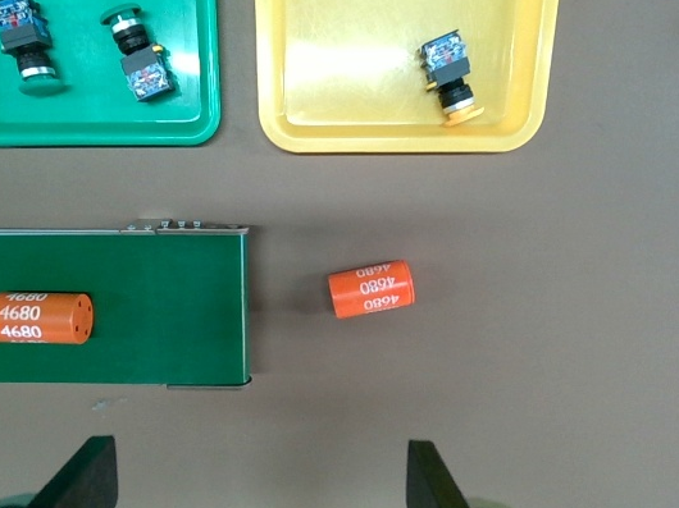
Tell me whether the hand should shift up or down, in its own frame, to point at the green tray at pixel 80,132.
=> up
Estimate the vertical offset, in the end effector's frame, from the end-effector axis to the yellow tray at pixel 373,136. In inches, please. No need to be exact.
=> up: 6 in
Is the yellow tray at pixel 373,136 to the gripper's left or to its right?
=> right
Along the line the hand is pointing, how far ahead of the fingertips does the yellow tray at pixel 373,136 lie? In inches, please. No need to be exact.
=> 13 in
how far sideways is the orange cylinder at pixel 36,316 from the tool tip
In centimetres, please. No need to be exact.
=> left: 22 cm
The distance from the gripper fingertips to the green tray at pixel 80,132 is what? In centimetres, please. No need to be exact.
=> 41 cm
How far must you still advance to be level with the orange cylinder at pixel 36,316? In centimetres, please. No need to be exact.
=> 28 cm
